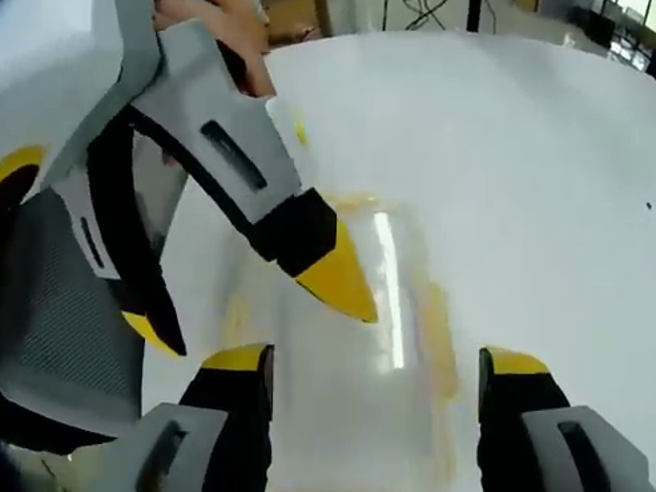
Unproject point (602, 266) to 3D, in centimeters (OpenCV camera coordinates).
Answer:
(24.6, 2.5, 16.6)

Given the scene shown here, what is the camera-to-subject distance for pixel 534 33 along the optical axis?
6.173 ft

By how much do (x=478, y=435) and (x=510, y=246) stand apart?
0.511ft

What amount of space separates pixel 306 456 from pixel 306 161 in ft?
0.917

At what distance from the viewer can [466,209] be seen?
0.229m

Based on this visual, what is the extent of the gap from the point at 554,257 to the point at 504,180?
3.65 inches

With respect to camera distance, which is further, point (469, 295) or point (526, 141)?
point (526, 141)

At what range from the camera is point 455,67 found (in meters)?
0.351

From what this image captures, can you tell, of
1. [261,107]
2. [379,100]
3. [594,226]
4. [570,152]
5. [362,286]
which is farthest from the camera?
[379,100]

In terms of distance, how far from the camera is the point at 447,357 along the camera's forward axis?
177 mm

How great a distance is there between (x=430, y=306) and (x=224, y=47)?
20.2cm

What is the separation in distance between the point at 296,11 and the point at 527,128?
1881mm

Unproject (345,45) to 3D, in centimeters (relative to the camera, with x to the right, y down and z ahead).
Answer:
(2.0, -38.8, 45.0)

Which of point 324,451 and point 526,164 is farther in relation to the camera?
point 526,164

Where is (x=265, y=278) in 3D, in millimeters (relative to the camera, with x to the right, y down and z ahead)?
(-55, 28, 241)

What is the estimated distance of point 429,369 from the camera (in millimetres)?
177

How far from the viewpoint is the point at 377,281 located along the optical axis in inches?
8.55

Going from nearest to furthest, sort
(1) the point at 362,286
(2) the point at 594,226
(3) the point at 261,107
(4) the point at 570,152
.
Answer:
1. (3) the point at 261,107
2. (1) the point at 362,286
3. (2) the point at 594,226
4. (4) the point at 570,152

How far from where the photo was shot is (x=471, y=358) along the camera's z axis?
0.563 feet

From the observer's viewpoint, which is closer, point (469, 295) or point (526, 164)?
point (469, 295)

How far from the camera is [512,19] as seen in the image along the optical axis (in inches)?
82.00

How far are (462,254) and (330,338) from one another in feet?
0.406

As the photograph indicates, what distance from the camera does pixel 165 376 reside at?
0.216m
